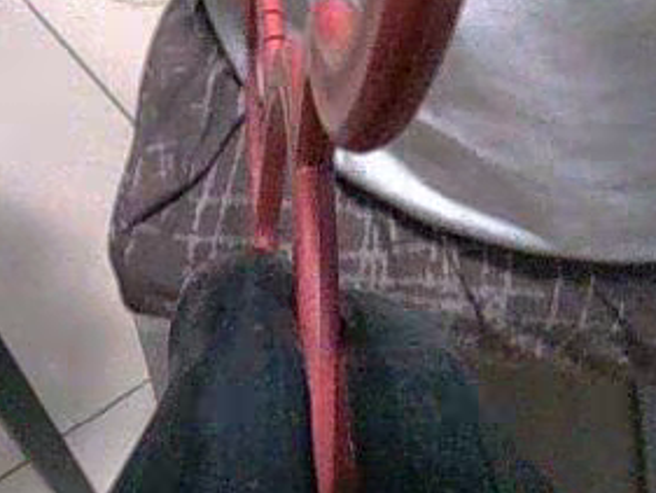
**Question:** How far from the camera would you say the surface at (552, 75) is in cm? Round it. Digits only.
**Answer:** 34

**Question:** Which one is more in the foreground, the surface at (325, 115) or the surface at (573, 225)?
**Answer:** surface at (325, 115)

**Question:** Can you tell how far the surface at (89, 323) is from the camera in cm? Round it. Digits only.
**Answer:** 92

